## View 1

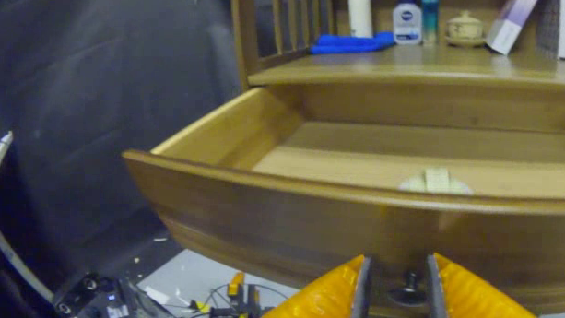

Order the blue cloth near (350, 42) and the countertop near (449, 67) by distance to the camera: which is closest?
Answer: the countertop
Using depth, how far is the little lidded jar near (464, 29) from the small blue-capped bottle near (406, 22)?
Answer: 12.9 cm
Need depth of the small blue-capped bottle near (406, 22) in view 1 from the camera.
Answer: 51.2 cm
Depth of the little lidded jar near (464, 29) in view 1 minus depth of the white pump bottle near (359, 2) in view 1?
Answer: -8.0 cm
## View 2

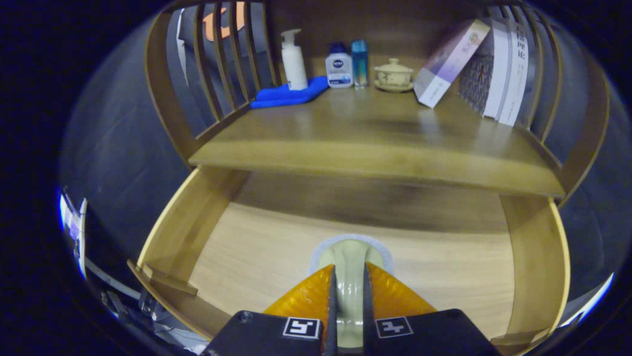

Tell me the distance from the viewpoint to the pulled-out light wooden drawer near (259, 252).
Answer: 26.2 cm
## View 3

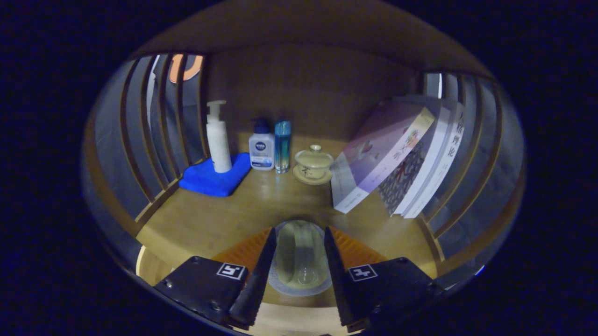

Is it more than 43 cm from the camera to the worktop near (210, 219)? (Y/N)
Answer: N
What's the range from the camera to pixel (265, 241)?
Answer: 10.9 cm
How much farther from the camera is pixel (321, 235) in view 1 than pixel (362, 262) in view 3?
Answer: 9.9 cm
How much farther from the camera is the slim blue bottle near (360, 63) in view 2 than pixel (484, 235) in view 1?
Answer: 23.9 cm
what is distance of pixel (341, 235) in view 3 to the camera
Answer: 12.0 cm
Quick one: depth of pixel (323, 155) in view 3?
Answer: 31.2 cm
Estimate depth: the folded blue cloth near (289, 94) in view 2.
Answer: 35.6 cm
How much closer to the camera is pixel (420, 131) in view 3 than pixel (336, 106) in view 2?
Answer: 15.9 cm
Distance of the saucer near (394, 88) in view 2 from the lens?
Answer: 33.3 cm
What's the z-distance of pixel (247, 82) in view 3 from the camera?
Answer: 26.3 cm
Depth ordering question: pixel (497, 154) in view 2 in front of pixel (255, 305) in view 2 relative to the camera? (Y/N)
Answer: Y
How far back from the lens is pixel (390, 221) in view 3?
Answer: 23.0 cm
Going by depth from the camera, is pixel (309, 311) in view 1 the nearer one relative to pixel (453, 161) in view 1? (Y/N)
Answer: Y
